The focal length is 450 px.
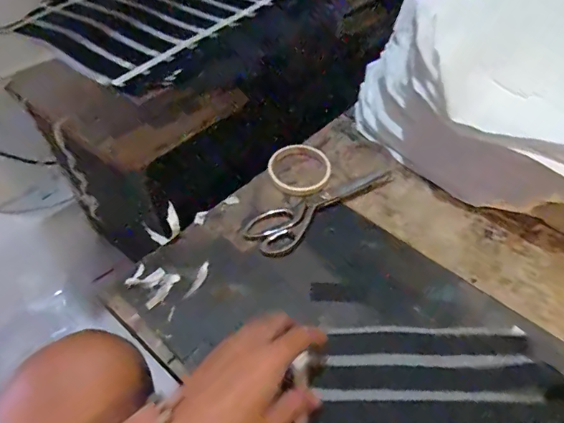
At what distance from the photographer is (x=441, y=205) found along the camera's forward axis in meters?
0.614

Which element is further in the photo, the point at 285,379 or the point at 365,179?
the point at 365,179

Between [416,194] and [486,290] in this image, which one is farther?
[416,194]

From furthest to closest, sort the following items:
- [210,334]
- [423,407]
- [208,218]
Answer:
[208,218] > [210,334] > [423,407]

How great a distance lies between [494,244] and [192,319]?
38.8 centimetres

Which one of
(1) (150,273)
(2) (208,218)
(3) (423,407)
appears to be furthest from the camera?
(2) (208,218)

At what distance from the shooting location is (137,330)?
1.621 feet

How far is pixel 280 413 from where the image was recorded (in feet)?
1.234

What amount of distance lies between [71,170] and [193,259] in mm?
327

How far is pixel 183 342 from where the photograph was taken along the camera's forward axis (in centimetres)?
48.5

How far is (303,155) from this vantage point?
67.2 centimetres

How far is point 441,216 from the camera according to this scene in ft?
1.976

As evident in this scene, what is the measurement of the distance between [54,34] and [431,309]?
589 mm

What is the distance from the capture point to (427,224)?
0.598 metres

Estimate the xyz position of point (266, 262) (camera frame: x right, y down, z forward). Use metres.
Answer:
(-0.019, 0.063, 0.558)

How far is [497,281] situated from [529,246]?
8.0cm

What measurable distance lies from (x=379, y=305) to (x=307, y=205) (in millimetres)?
169

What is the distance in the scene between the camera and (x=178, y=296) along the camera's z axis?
0.526 meters

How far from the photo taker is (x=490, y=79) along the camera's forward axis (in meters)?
0.537

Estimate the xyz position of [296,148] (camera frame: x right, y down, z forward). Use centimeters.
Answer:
(2.2, -9.4, 67.4)

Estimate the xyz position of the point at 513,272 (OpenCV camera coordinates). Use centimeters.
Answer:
(28.7, 7.5, 53.9)

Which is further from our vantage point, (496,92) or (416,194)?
(416,194)

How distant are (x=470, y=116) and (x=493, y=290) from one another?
0.212m
